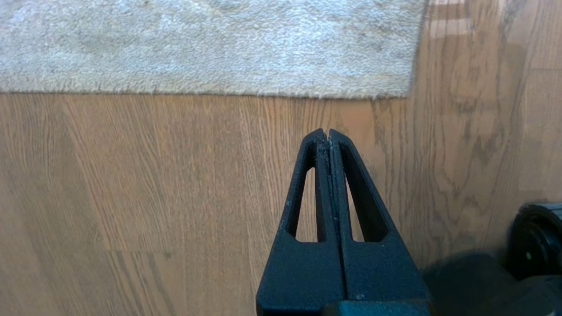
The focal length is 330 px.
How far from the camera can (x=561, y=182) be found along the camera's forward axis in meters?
0.473

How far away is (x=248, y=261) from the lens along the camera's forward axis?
0.583 metres

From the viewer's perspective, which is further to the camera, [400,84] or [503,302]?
[400,84]

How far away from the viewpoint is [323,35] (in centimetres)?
39.9

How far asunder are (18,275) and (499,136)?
2.870 feet

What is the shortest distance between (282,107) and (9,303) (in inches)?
27.13

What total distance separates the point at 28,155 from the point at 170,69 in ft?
0.954

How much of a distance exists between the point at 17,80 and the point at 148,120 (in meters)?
0.182

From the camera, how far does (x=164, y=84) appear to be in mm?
455

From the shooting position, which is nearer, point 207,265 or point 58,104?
point 58,104

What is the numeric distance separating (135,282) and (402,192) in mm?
512

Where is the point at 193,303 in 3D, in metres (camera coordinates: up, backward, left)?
(-0.280, -0.635, 0.167)

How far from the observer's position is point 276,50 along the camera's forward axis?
1.378ft

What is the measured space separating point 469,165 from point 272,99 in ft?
1.013

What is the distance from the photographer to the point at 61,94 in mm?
486

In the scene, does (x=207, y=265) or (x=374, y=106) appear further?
(x=207, y=265)

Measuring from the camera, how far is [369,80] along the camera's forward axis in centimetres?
41.0

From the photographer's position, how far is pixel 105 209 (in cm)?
56.4

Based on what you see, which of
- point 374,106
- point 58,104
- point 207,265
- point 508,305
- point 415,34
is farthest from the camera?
point 207,265

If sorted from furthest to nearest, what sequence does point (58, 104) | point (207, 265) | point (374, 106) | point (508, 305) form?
point (207, 265) > point (58, 104) > point (374, 106) > point (508, 305)

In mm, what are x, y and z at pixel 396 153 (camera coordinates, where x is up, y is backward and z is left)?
(6, -478, -172)

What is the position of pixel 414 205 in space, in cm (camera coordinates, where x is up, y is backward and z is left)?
(-7.6, -51.2, -21.3)

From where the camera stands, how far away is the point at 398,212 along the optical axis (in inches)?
20.42
